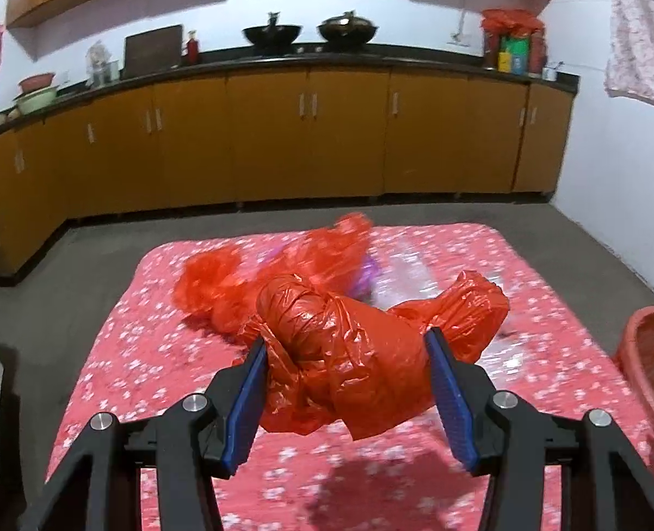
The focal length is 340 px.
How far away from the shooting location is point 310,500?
0.610 feet

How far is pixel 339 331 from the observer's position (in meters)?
0.113

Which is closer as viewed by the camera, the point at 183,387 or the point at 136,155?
the point at 183,387

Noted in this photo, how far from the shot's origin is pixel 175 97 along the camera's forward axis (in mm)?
1311

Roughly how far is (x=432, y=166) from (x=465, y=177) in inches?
8.29

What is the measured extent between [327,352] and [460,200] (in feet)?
6.210

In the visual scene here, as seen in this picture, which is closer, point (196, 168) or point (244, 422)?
point (244, 422)

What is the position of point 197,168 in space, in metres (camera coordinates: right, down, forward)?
(-0.644, -0.468, 1.524)

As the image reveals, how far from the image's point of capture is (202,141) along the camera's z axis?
1.451m

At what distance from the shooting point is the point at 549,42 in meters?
1.440

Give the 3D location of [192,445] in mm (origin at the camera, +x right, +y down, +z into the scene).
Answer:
(-30, 39, 61)

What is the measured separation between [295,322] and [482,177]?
72.73 inches

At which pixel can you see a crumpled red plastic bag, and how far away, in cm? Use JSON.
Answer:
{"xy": [352, 350], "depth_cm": 10.8}

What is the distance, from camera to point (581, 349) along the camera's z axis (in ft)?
0.893

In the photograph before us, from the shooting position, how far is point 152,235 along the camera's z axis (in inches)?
59.98

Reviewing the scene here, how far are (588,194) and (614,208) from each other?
0.694 feet

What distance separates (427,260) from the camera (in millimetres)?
421

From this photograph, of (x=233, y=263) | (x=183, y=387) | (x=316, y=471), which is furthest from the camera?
(x=233, y=263)

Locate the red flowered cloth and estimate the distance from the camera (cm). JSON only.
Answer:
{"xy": [298, 486], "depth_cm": 19.5}
